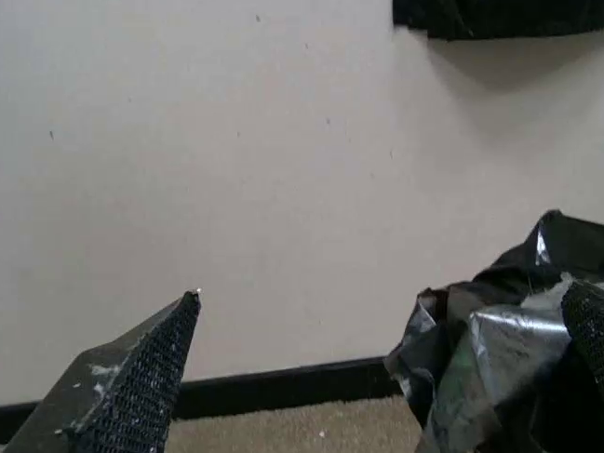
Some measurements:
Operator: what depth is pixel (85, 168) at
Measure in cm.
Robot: 58.5
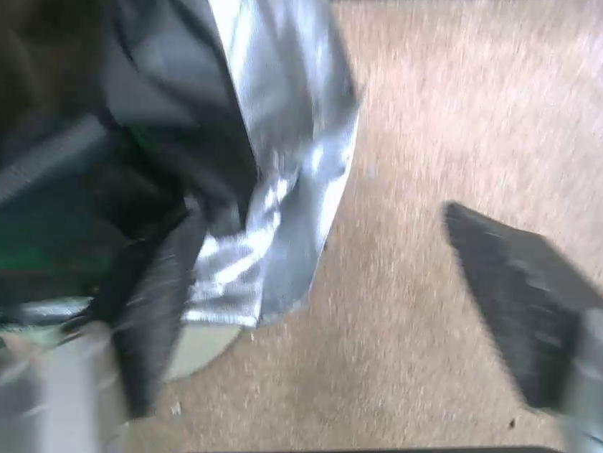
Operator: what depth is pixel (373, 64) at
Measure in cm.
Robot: 46.1
